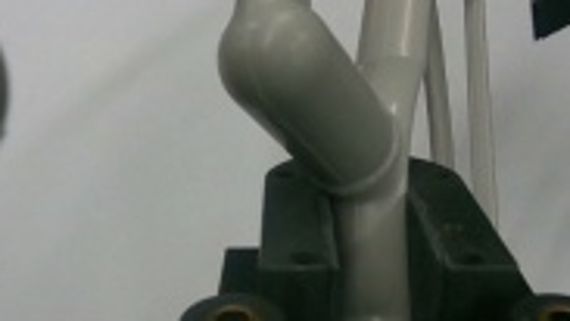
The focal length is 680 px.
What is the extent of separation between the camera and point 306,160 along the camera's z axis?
0.092m

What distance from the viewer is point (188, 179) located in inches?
13.53

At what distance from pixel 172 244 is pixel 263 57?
0.250 m

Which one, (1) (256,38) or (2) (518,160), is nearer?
(1) (256,38)

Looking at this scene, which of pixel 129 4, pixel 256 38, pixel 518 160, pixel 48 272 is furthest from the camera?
pixel 129 4

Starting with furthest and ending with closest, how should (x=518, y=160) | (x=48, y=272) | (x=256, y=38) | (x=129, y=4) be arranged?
(x=129, y=4) > (x=518, y=160) > (x=48, y=272) > (x=256, y=38)

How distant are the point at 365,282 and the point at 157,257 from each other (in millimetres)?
235

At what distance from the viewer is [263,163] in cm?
35.6

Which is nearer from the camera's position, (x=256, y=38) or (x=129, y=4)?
(x=256, y=38)

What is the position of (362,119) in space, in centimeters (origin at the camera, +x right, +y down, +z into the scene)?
(1.0, -0.5, 8.9)

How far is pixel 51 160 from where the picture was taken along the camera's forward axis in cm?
34.0

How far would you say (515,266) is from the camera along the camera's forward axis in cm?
7.7

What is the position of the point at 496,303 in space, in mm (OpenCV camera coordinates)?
(24, 16, 77)

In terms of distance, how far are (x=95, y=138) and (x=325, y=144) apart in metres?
0.283

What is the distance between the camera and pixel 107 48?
39.4 centimetres

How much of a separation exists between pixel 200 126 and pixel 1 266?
0.122 meters

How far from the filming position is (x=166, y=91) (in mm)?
379

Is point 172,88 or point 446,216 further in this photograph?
point 172,88

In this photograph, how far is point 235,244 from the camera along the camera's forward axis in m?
0.323

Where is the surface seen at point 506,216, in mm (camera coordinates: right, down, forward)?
(117, 30, 353)

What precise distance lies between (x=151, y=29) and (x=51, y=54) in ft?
0.196

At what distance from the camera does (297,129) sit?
0.086 m

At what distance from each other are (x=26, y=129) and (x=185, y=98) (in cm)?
8.4
